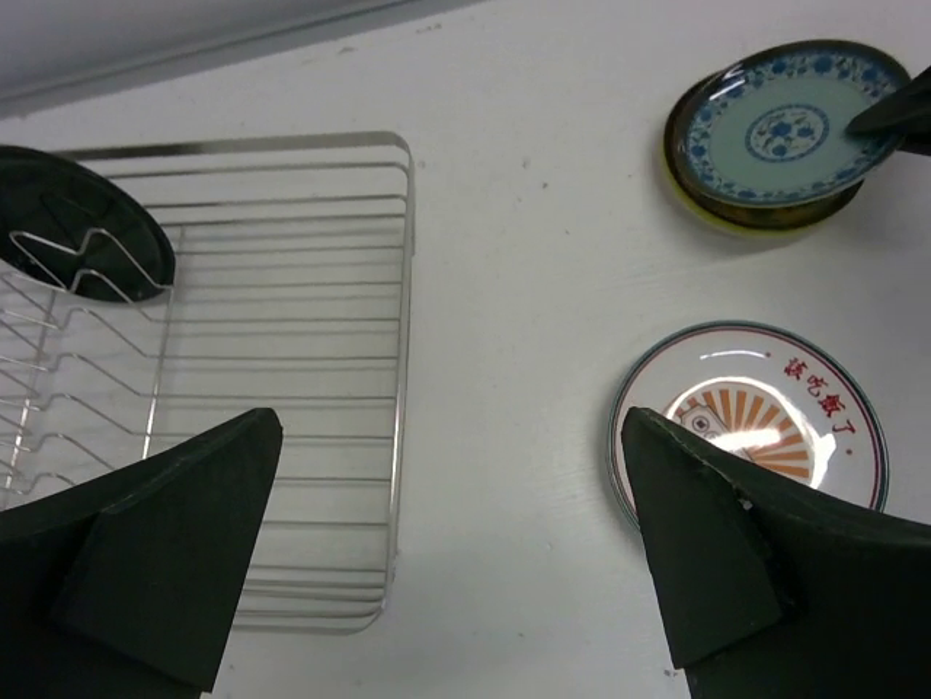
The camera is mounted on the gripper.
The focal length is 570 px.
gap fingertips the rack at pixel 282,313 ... 34.9 centimeters.
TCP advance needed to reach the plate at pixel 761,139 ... 31.9 centimeters.
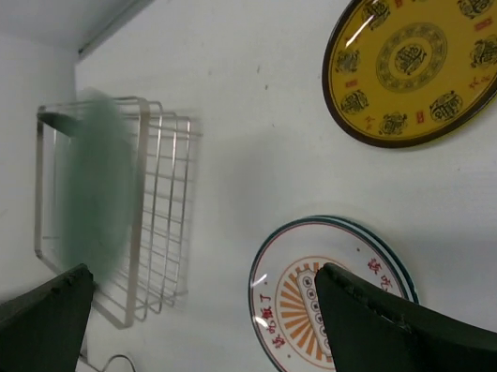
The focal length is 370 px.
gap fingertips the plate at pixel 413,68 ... 26.3 centimeters.
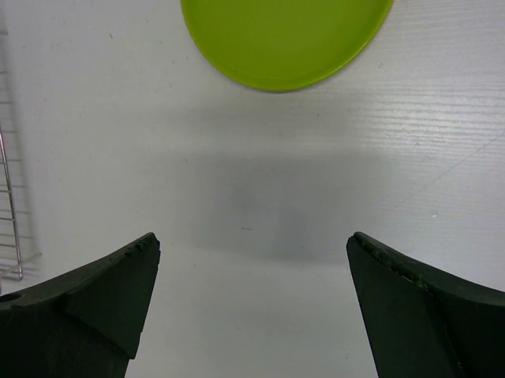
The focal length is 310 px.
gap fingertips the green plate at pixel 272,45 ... 15.5 centimeters.
